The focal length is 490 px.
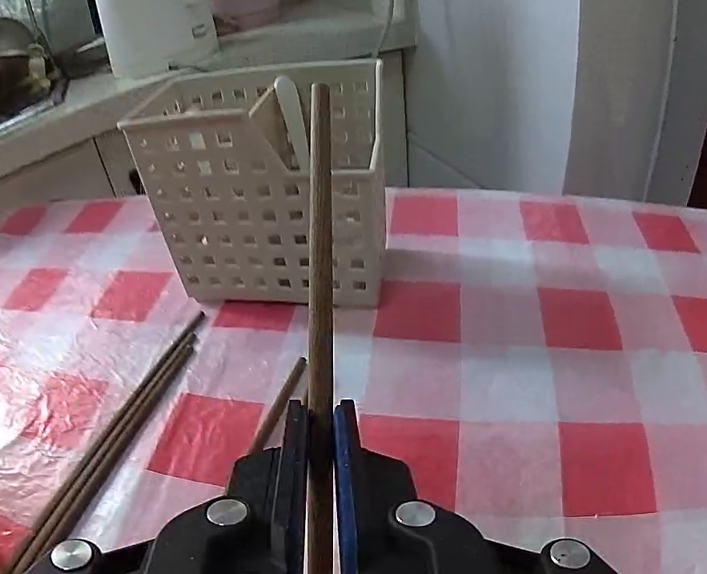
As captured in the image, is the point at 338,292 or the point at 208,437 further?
the point at 338,292

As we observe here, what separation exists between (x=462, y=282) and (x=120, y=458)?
25.8 cm

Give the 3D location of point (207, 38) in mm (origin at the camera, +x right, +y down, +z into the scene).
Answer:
(-185, -327, 568)

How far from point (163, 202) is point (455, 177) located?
1.656ft

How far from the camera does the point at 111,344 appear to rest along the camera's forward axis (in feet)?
1.082

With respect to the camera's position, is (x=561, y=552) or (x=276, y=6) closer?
(x=561, y=552)

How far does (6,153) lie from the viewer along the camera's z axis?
0.470 metres

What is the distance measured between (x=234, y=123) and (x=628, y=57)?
1.477 feet

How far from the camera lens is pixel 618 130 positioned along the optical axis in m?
0.505

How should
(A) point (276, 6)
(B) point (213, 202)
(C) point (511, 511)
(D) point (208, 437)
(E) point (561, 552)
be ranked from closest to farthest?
(E) point (561, 552) < (C) point (511, 511) < (D) point (208, 437) < (B) point (213, 202) < (A) point (276, 6)

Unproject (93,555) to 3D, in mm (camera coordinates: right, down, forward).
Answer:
(-41, 43, 62)

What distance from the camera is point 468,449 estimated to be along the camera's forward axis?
0.828 feet

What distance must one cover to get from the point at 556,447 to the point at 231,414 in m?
0.188

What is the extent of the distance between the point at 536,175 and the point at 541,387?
348 mm

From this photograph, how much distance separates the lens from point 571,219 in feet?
1.327

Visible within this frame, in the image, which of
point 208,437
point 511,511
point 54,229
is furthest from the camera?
point 54,229

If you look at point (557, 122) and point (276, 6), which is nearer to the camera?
point (557, 122)

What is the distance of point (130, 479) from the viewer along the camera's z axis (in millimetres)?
247

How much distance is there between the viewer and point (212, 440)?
26.6 cm

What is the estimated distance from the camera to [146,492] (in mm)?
241

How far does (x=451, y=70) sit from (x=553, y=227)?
12.57 inches

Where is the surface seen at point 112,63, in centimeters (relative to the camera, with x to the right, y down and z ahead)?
(-31.7, -30.2, 55.6)

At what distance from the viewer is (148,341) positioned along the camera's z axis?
33.2 cm
